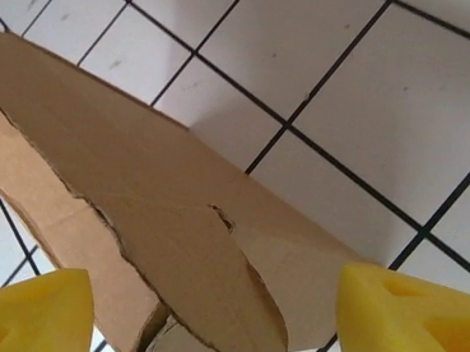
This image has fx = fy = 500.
1. Along the viewing direction, how far away is the cardboard near (209, 273)? A rough figure will do. Say it as you would aloud.
One hundred eleven millimetres.
